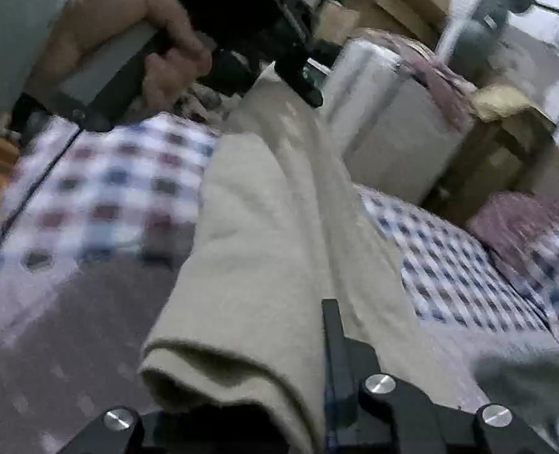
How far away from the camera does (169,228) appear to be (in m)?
0.302

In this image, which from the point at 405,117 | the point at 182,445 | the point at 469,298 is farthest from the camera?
the point at 405,117

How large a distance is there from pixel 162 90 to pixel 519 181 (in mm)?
1373

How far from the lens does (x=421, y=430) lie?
6.3cm

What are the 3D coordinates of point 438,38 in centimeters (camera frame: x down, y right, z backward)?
(-74.4, 61.9, -127.1)

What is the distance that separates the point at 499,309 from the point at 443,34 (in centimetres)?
107.4

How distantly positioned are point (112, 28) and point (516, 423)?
257 millimetres

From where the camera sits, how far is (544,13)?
3.827ft

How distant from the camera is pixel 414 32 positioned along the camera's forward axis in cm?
122.0

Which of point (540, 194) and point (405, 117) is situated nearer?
point (405, 117)

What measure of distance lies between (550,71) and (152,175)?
1.614m

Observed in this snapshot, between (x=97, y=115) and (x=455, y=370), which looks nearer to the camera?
(x=97, y=115)

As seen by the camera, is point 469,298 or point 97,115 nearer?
point 97,115

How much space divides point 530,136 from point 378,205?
95.4cm

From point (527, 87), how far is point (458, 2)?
44.8 centimetres

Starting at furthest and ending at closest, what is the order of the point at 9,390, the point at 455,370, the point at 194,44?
the point at 455,370 → the point at 194,44 → the point at 9,390

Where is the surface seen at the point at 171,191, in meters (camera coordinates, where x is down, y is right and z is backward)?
(-0.033, -0.100, -0.341)

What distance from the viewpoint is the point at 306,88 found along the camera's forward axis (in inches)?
12.41

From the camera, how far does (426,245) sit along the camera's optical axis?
0.604 metres

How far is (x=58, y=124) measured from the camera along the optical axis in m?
0.372

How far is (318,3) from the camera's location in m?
1.435

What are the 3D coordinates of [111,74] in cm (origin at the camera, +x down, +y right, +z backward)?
(-8.1, -9.3, -18.0)

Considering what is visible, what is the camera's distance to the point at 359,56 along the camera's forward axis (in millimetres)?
1066
